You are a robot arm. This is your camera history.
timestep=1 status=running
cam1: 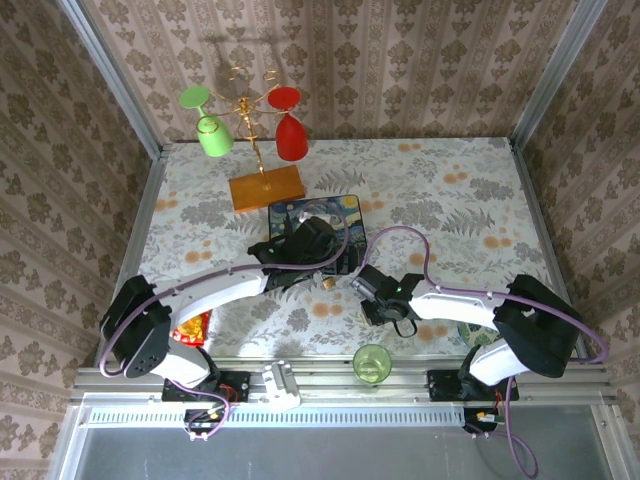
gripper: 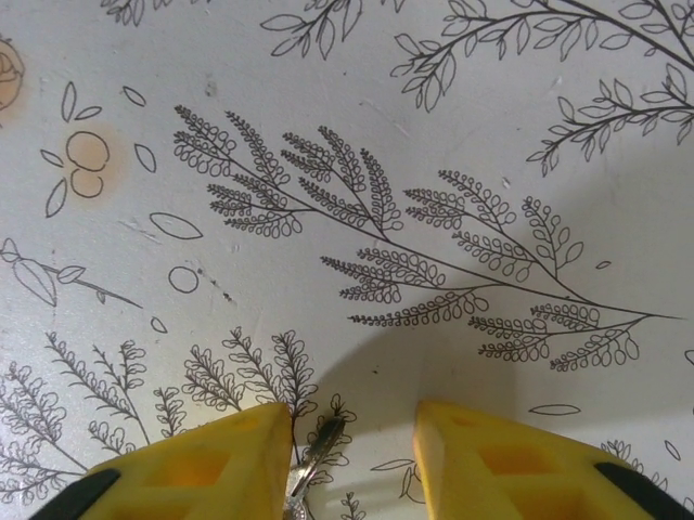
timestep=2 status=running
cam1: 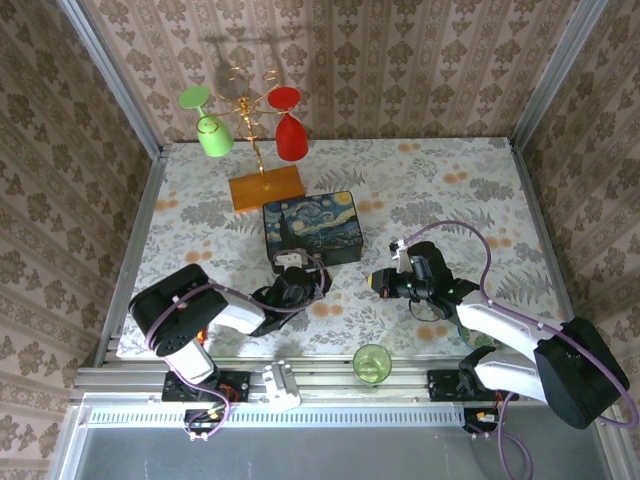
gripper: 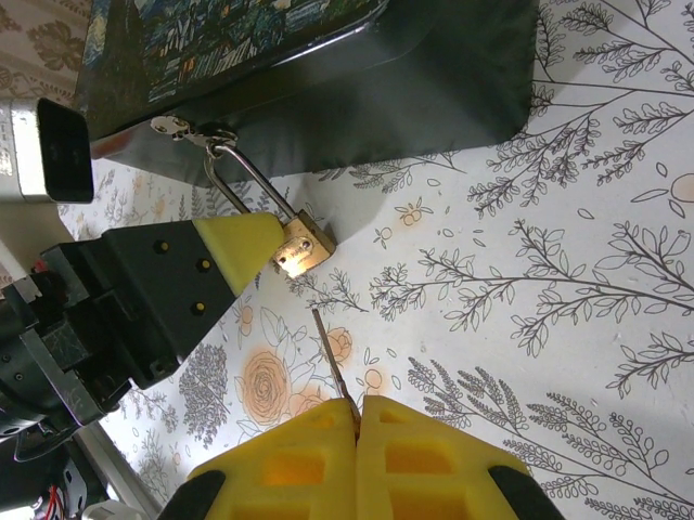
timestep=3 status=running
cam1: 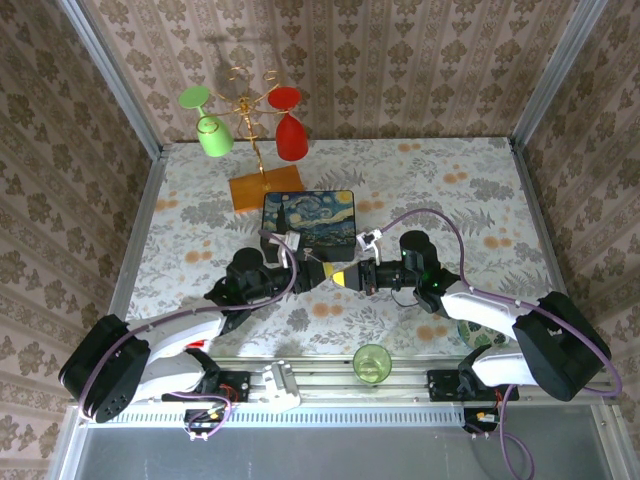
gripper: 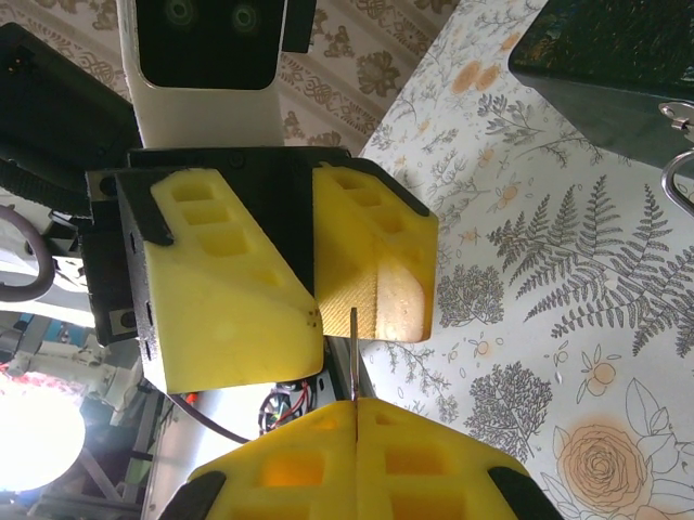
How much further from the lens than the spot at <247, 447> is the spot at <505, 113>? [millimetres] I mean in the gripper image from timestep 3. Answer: 300
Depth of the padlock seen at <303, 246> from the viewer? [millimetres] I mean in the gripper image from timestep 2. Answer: 201
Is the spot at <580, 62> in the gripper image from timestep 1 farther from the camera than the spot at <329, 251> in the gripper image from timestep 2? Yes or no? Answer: No.
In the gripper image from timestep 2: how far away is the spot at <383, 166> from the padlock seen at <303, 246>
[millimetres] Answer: 53
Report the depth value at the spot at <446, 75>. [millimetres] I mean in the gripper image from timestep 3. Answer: 495
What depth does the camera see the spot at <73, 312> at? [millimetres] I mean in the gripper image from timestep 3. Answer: 363
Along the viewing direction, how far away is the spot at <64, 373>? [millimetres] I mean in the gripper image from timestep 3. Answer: 1150
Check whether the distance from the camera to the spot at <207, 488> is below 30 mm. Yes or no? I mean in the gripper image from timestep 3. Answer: No.
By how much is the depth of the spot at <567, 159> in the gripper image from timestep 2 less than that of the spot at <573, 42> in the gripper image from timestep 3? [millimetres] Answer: 59
